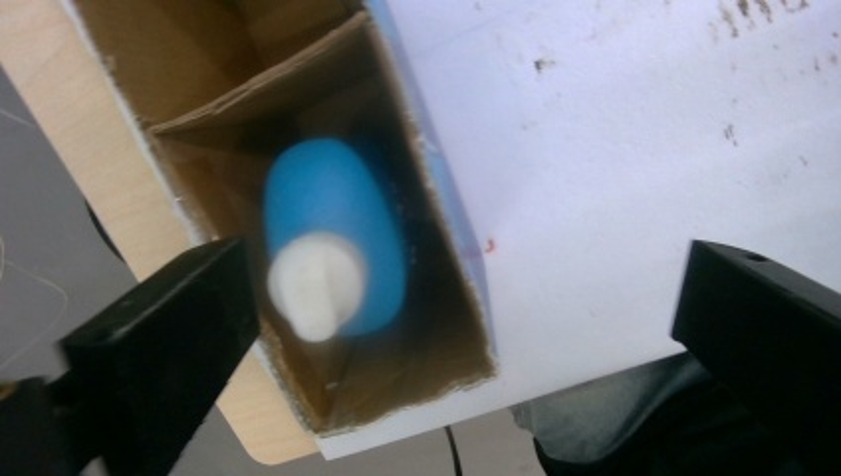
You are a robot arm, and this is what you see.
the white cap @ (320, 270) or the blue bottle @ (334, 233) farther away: The blue bottle
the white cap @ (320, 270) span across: 3.2 centimeters
